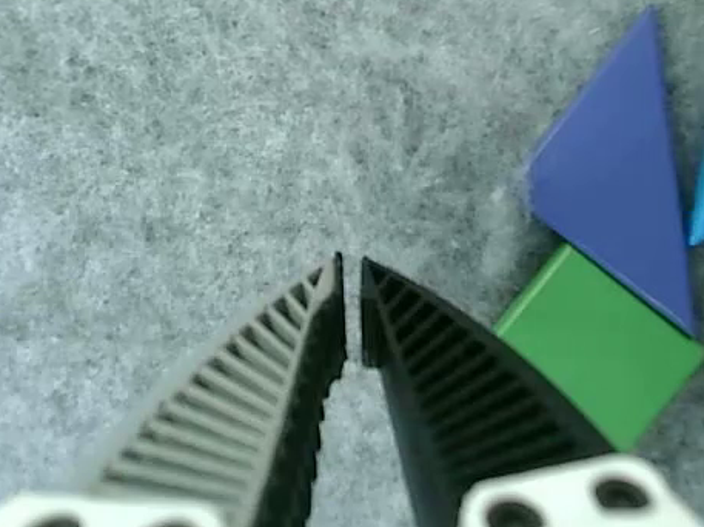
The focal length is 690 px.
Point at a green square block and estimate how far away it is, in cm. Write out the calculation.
Position in the image: (601, 342)
Endpoints: (527, 287), (666, 403)
Apparent size = √((666 − 527)² + (403 − 287)²) = 181 px
Physical size ≈ 3.5 cm
Depth = focal length × physical size ÷ apparent size = 690 × 3.5 ÷ 181 = 13.3 cm
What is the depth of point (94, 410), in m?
0.16
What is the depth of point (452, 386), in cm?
9.6
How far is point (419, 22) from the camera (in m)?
0.15
